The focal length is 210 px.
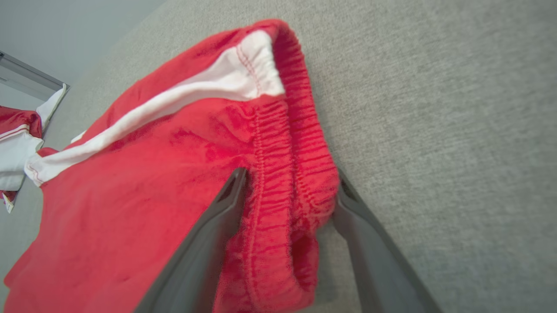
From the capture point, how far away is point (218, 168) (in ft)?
0.365

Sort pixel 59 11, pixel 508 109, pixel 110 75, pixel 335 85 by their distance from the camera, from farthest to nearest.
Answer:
1. pixel 59 11
2. pixel 110 75
3. pixel 335 85
4. pixel 508 109

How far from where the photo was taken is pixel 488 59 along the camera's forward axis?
0.269ft

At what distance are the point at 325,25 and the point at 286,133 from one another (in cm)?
7.6

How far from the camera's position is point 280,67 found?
0.343 ft

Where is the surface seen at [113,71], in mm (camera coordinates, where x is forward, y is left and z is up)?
(278, 220, 113)

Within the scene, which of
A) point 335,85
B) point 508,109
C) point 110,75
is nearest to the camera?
point 508,109

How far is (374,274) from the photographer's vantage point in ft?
0.201

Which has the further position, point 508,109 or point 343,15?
point 343,15

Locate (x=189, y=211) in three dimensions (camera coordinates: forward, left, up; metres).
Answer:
(0.114, 0.047, -0.030)

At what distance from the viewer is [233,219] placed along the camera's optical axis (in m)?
0.084

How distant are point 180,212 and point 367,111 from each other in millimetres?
110

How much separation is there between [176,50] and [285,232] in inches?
7.89

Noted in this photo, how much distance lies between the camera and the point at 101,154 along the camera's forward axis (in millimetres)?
163

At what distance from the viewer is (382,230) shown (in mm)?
71

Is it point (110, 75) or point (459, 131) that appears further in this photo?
point (110, 75)

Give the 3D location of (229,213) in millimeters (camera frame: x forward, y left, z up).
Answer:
(82, 18, -22)

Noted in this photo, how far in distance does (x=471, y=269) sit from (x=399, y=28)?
0.107 m

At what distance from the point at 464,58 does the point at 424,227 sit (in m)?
0.072

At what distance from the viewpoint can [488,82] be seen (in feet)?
0.262

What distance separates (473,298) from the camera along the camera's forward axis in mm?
68

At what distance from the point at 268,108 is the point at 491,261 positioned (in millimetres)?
99

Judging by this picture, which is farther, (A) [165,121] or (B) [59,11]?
(B) [59,11]
